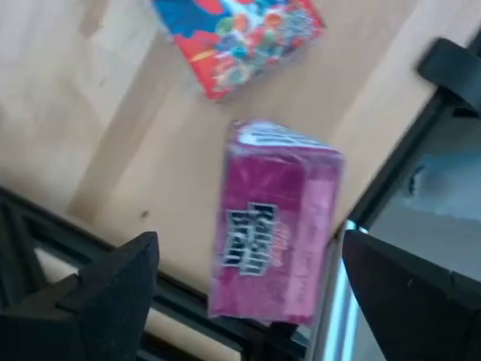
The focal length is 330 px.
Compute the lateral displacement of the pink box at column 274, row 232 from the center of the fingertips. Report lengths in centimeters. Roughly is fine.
Right: 1 centimeter.
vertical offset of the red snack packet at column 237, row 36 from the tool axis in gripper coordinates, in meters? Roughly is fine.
You'd move 0.07 meters up.
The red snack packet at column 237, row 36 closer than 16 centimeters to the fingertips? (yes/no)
Yes.
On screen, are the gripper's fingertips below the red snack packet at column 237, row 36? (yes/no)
Yes.
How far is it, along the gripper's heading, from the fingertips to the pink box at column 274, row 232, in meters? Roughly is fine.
0.01 meters.
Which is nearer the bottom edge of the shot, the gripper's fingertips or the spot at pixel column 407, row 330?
The spot at pixel column 407, row 330 is closer to the bottom edge than the gripper's fingertips.
